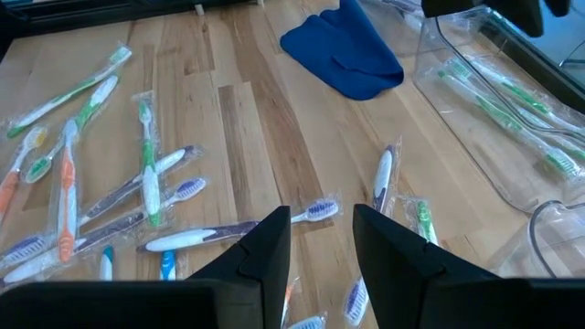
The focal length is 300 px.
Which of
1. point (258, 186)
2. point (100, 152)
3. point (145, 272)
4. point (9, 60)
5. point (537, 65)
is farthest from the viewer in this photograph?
point (9, 60)

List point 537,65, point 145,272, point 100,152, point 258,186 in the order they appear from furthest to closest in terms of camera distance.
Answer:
point 537,65 → point 100,152 → point 258,186 → point 145,272

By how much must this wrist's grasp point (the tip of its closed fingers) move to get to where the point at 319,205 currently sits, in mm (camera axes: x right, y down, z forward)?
(9, 20, 172)

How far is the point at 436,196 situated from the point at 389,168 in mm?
52

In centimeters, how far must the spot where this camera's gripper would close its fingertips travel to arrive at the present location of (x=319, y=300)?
15.9

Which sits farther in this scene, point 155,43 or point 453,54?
point 155,43

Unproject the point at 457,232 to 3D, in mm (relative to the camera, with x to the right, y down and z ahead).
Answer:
(145, 63, 269)

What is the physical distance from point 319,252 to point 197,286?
0.783 ft

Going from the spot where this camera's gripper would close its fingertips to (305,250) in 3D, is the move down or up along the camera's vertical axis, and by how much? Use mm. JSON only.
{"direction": "down", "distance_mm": 59}

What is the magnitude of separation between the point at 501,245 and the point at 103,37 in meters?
0.61

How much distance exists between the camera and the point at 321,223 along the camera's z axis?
0.28m

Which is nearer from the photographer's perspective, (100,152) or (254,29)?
(100,152)

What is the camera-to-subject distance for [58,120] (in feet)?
1.20

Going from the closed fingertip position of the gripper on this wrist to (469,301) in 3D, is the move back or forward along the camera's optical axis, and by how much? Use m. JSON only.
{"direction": "back", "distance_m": 0.064}

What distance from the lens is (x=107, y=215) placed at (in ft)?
0.92

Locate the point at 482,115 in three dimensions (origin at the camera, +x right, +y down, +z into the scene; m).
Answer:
(0.219, -0.058, 0.351)

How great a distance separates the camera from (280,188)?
302mm

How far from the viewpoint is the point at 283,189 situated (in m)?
0.30

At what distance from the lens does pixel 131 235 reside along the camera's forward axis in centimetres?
26.9

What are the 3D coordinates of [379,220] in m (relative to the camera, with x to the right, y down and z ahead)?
(0.024, 0.017, 0.089)

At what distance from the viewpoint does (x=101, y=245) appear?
0.860ft

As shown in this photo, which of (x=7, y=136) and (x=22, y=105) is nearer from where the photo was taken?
(x=7, y=136)

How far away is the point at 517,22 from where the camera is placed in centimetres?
26.5

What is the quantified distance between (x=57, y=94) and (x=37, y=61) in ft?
0.33

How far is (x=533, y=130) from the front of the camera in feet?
1.07

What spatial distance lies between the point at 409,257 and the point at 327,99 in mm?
329

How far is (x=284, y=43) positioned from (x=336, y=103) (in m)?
0.15
